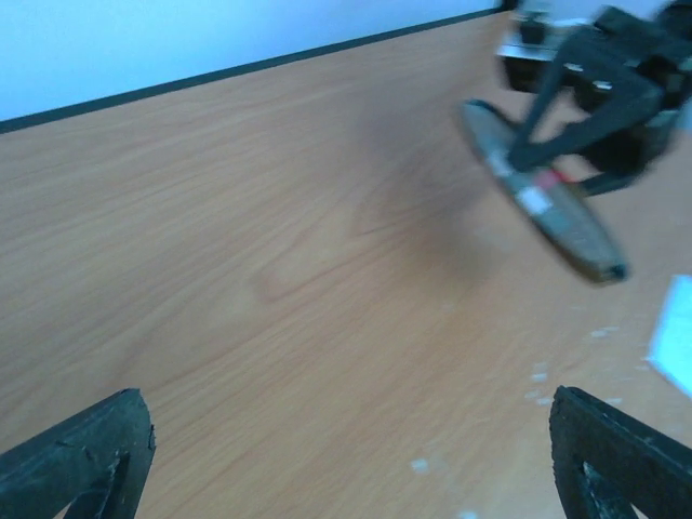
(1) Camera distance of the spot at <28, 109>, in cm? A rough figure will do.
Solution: 32
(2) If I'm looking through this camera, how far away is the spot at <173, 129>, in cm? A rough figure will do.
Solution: 33
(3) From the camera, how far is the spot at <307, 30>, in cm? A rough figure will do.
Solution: 47
